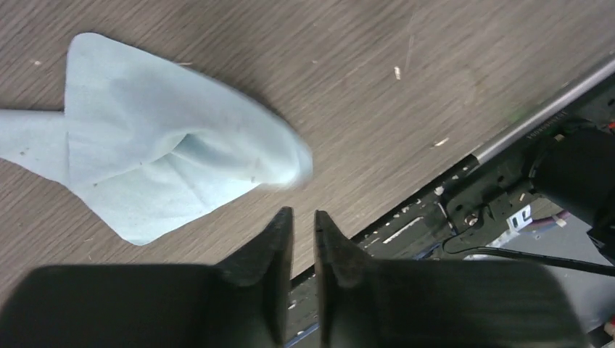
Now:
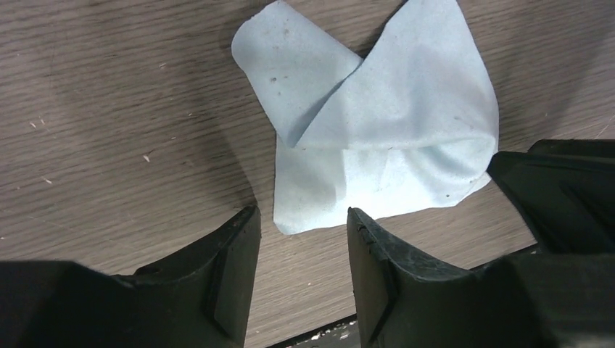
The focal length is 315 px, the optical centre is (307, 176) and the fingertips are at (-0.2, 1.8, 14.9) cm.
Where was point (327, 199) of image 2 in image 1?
[152, 210]
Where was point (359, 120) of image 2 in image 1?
[104, 152]
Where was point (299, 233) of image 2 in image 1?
[154, 241]
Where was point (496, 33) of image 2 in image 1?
[178, 34]
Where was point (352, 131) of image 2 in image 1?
[105, 162]
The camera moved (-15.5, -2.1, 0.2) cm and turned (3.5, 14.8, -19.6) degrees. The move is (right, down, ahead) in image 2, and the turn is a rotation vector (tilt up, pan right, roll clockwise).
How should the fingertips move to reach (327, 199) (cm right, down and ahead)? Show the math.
Match in image 1: (152, 210)
Lens distortion: small
Without the rotation = (152, 210) rotated by (-3.5, -14.8, 19.6) degrees = (27, 157)
Parallax in x = 27 - 327 = -300 px
Pixels from centre = 27 - 307 = -280 px
Depth = (focal length × move right - pixels from centre × move ahead) / parallax = (315 × (-15.5) - (-280) × 0.2) / (-300) = (-4882.5 - (-56)) / (-300) = -4826.5 / (-300) = 16.1 cm
Right of the camera = (x - centre x) × depth / focal length = (327 - 307) × 16.1 / 315 = 1.0 cm
Down from the camera = (y - centre y) × depth / focal length = (199 - 176) × 16.1 / 315 = 1.2 cm
From the fingertips = (right, down, depth) - fingertips = (1.0, 1.2, 16.1) - (-0.2, 1.8, 14.9) = (1.2, -0.6, 1.2) cm
Would the fingertips close on that exact spot? maybe
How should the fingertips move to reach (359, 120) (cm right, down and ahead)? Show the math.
Match in image 1: (104, 152)
Lens distortion: small
Without the rotation = (104, 152) rotated by (-3.5, -14.8, 19.6) degrees = (-9, 70)
Parallax in x = -9 - 359 = -368 px
Pixels from centre = -9 - 307 = -316 px
Depth = (focal length × move right - pixels from centre × move ahead) / parallax = (315 × (-15.5) - (-316) × 0.2) / (-368) = (-4882.5 - (-63.2)) / (-368) = -4819.3 / (-368) = 13.1 cm
Right of the camera = (x - centre x) × depth / focal length = (359 - 307) × 13.1 / 315 = 2.2 cm
Down from the camera = (y - centre y) × depth / focal length = (120 - 176) × 13.1 / 315 = -2.3 cm
From the fingertips = (right, down, depth) - fingertips = (2.2, -2.3, 13.1) - (-0.2, 1.8, 14.9) = (2.4, -4.1, -1.8) cm
Would the fingertips close on that exact spot? no
